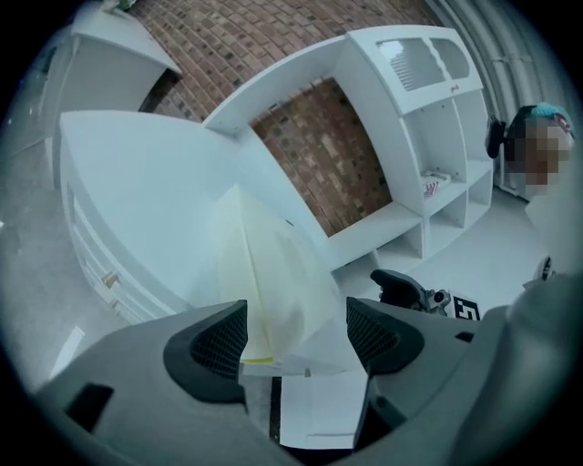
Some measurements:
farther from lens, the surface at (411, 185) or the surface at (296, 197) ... surface at (296, 197)
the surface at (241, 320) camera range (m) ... 0.075
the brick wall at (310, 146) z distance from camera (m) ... 0.591
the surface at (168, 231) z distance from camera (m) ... 0.126
